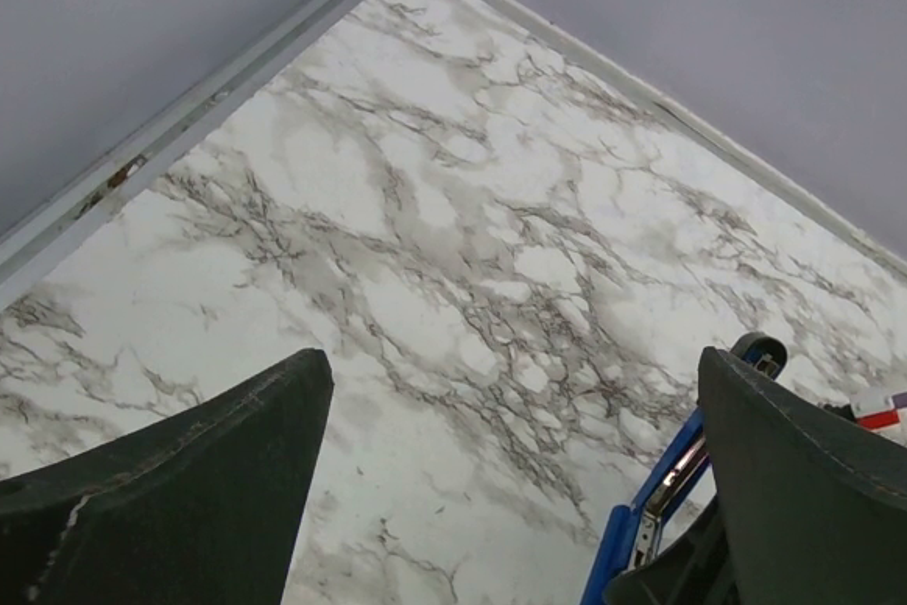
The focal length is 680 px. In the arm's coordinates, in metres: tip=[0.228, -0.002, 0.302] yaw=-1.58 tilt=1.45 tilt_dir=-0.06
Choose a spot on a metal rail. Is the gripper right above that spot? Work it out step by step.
Metal rail: pixel (128, 170)
Going straight down, the gripper lands at: (326, 574)
Error right in the picture ~ -0.170 m
Error up in the picture ~ 0.244 m
Picture right, in the arm's axes = (cos(yaw), sin(yaw)) = (cos(-1.58), sin(-1.58)) = (-0.009, -1.000)
Picture up, in the arm's axes = (-sin(yaw), cos(yaw)) = (1.000, -0.009)
Move = error right * picture right + error up * picture up = -0.170 * (-0.009, -1.000) + 0.244 * (1.000, -0.009) = (0.246, 0.168) m
New position = tip + move = (0.228, -0.002) + (0.246, 0.168) = (0.474, 0.166) m
Distance to move = sqrt(0.246**2 + 0.168**2) = 0.298 m
Lined up (within 0.02 m)? 0.298 >= 0.02, so no
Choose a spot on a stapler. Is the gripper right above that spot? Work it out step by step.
Stapler: pixel (633, 529)
Going straight down, the gripper lands at: (326, 574)
Error right in the picture ~ 0.187 m
Error up in the picture ~ 0.035 m
Picture right, in the arm's axes = (cos(yaw), sin(yaw)) = (cos(-1.58), sin(-1.58)) = (-0.009, -1.000)
Picture up, in the arm's axes = (-sin(yaw), cos(yaw)) = (1.000, -0.009)
Move = error right * picture right + error up * picture up = 0.187 * (-0.009, -1.000) + 0.035 * (1.000, -0.009) = (0.033, -0.187) m
New position = tip + move = (0.228, -0.002) + (0.033, -0.187) = (0.261, -0.189) m
Distance to move = sqrt(0.033**2 + (-0.187)**2) = 0.190 m
Lined up (within 0.02 m)? 0.190 >= 0.02, so no
